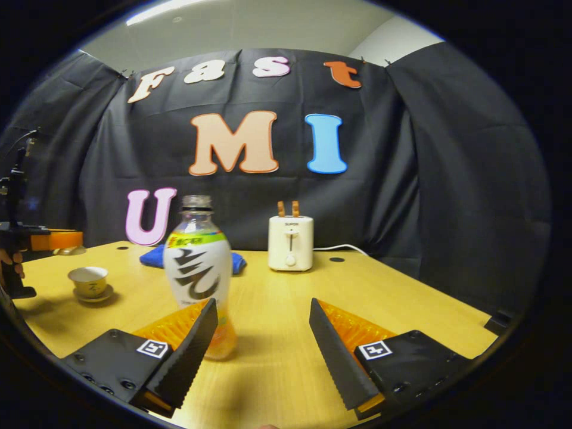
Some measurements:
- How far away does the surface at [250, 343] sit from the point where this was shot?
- approx. 21.2 centimetres
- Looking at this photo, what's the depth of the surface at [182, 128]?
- approx. 71.6 centimetres
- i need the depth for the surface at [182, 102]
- approx. 70.3 centimetres
